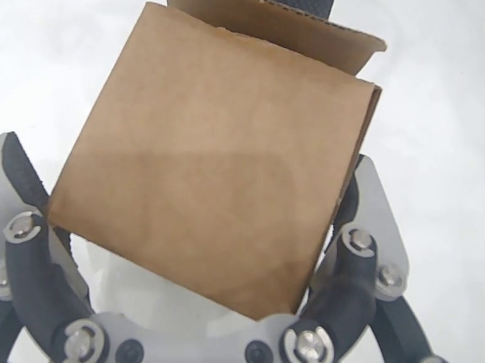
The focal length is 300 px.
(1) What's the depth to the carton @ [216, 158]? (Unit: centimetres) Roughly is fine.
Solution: Depth: 9 centimetres.
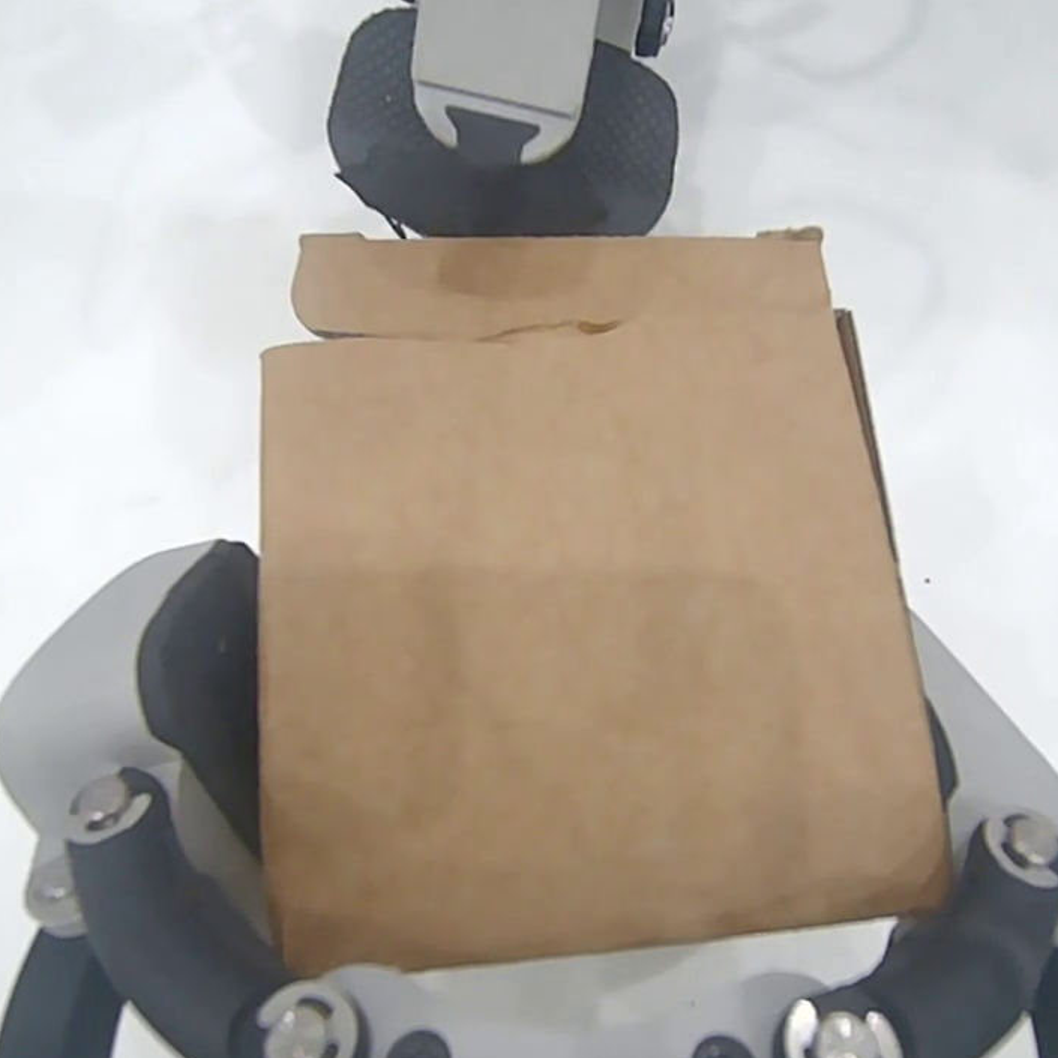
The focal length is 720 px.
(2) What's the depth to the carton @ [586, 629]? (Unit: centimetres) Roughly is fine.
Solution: Depth: 9 centimetres.
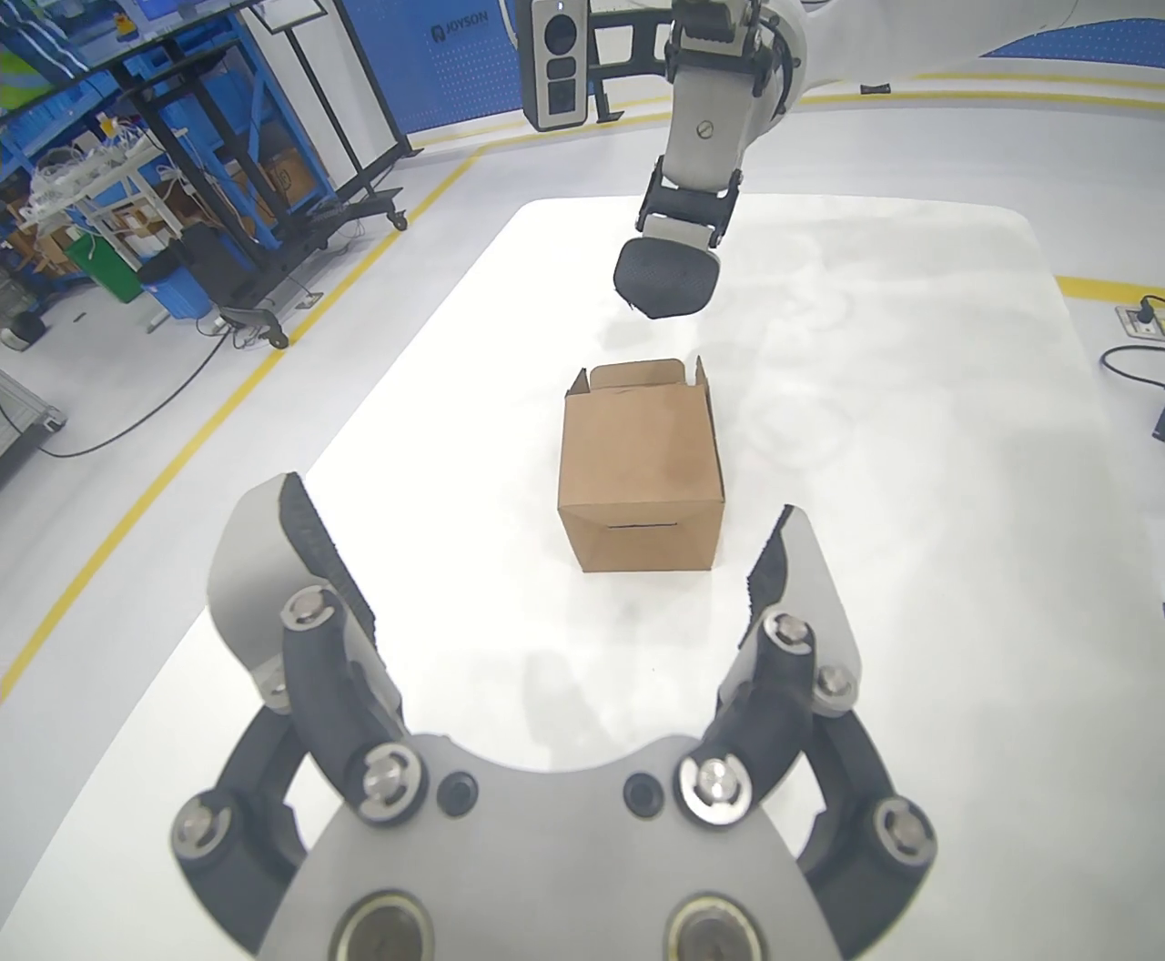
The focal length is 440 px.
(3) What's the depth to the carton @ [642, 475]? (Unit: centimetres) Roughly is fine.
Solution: Depth: 22 centimetres.
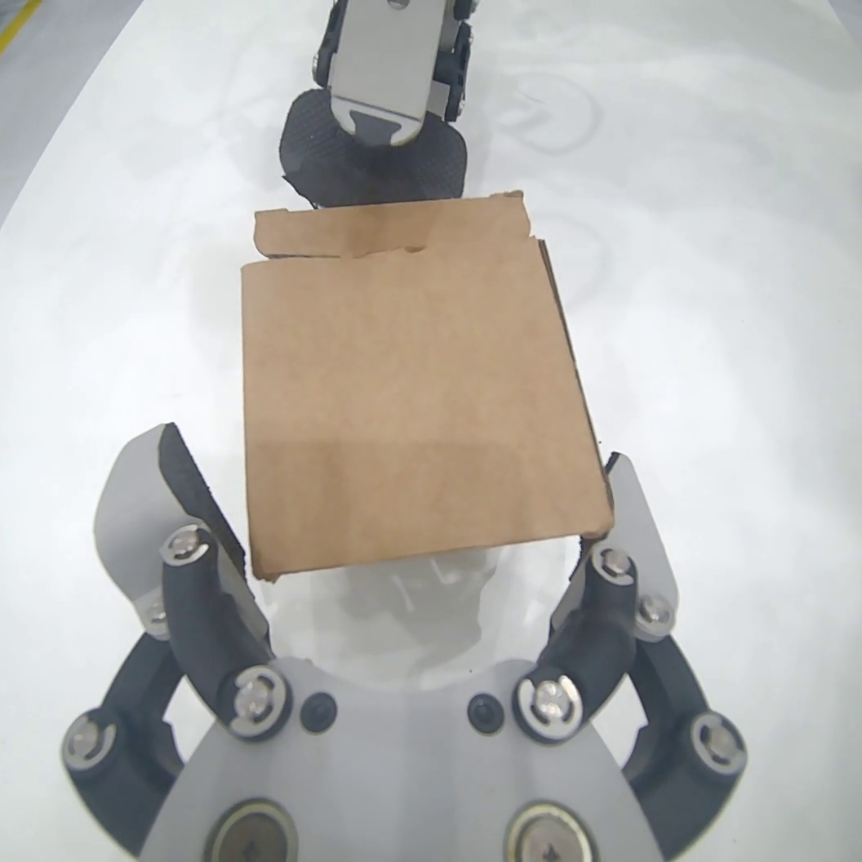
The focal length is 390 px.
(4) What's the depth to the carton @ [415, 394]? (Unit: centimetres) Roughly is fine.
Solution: Depth: 10 centimetres.
